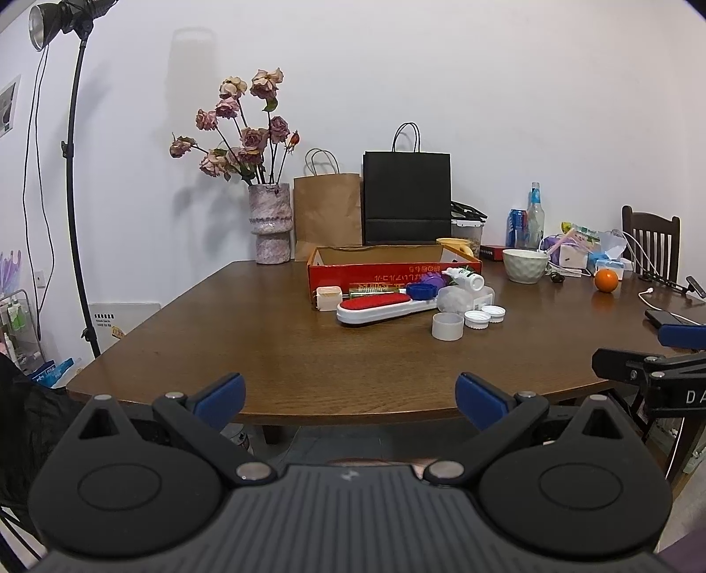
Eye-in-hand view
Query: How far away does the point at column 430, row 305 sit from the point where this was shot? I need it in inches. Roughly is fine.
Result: 22 in
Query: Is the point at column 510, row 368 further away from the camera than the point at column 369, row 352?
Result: No
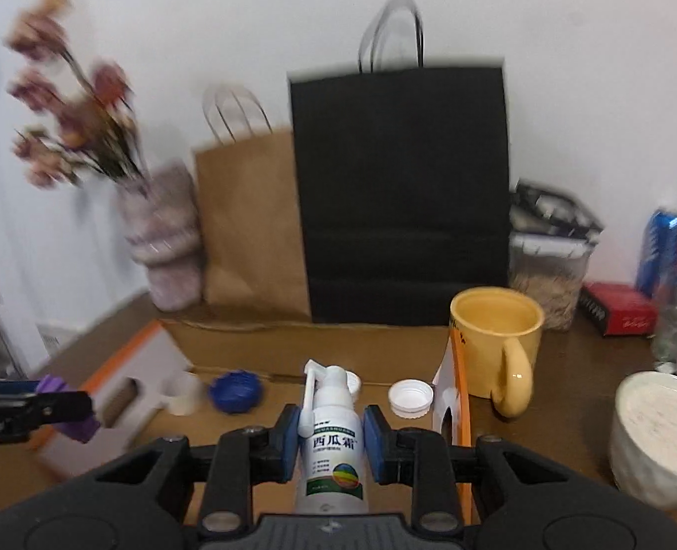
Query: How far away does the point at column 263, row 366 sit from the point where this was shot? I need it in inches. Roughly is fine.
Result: 15 in
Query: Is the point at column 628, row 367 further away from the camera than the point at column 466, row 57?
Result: No
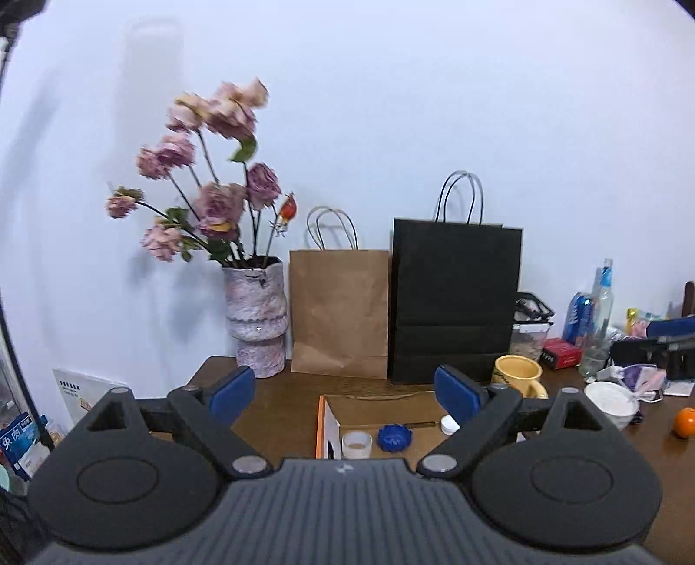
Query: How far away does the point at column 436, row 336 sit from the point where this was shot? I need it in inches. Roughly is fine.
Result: 25 in
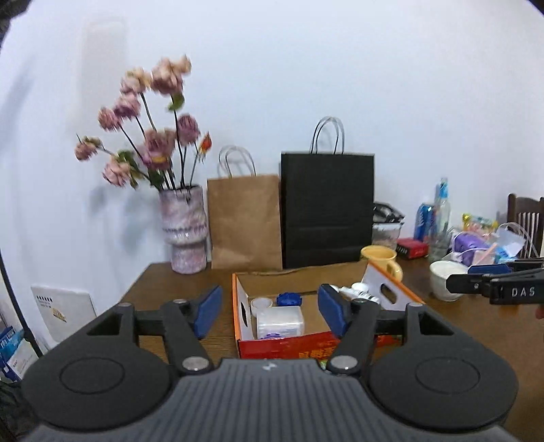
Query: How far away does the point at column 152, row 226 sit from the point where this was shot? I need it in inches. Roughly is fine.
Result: 30 in
